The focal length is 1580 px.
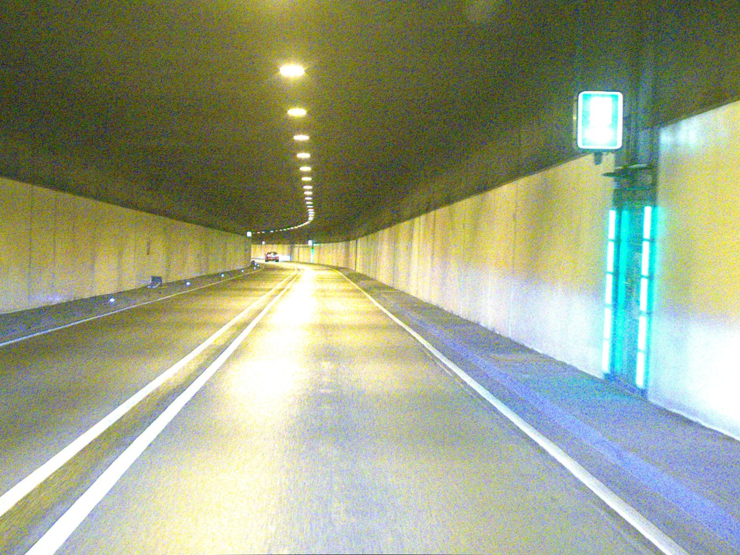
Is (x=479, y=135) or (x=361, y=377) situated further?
(x=479, y=135)

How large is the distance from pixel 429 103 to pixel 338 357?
11.6 m

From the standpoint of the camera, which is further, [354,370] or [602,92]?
[354,370]

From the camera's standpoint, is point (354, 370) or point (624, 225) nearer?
point (624, 225)

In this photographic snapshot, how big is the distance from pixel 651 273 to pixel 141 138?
33.9m

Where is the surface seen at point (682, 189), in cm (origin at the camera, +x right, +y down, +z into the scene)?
(287, -80, 1458)

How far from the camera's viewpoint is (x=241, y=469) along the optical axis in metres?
11.3

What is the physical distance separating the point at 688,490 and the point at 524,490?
1173 mm

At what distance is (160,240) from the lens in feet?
192

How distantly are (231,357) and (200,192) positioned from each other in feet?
169

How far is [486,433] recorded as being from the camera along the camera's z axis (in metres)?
14.0

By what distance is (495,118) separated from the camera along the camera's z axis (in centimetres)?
3254

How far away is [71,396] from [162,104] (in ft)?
68.6

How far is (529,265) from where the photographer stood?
83.8 ft

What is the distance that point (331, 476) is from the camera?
36.4 feet

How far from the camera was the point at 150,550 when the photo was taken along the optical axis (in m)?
8.13

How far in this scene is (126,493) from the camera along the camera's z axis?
10.0 m

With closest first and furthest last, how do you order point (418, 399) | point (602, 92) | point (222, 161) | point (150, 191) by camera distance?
1. point (418, 399)
2. point (602, 92)
3. point (150, 191)
4. point (222, 161)

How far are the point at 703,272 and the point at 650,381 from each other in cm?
206

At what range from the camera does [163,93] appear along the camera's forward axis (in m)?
33.9

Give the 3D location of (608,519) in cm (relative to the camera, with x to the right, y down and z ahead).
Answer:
(145, 146, 964)

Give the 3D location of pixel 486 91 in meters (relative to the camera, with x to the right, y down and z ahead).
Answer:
(2.33, -3.69, 31.60)

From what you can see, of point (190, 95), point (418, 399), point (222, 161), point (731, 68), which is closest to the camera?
point (731, 68)
